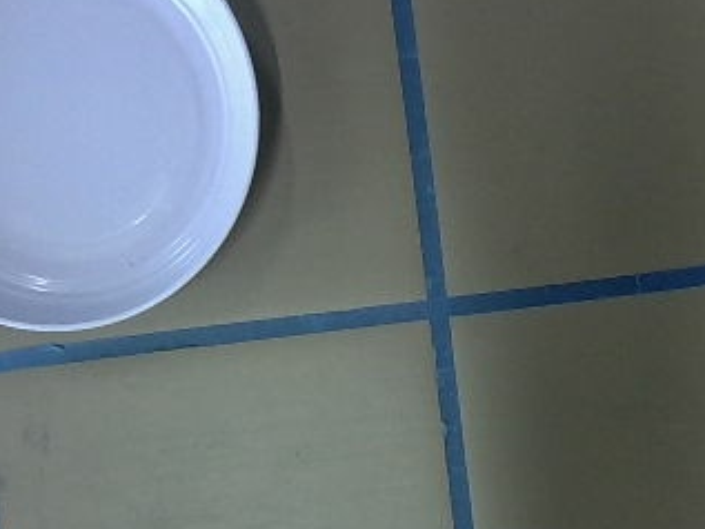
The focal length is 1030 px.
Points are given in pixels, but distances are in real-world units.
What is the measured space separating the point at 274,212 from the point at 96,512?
178mm

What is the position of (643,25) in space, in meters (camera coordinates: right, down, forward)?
(0.138, -0.113, 0.485)

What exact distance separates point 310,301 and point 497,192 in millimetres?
106

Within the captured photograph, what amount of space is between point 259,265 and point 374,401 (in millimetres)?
88

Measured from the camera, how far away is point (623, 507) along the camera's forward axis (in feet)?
1.635

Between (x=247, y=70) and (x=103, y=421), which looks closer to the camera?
(x=247, y=70)

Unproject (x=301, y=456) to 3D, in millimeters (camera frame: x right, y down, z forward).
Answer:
(-26, 96, 513)

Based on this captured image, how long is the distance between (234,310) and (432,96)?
0.142m

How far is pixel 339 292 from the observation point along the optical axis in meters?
0.507

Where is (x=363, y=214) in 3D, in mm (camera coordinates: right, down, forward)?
(6, -24, 504)

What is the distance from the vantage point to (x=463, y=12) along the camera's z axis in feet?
1.620

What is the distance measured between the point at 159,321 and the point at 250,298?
47mm

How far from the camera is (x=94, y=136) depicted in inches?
20.16

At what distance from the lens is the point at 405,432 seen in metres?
0.507

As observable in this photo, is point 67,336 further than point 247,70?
Yes

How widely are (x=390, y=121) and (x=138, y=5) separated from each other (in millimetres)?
130

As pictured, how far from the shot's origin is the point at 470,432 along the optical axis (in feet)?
1.654

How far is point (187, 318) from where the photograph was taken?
515 mm

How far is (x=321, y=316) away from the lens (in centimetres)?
50.9

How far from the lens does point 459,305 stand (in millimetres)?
501
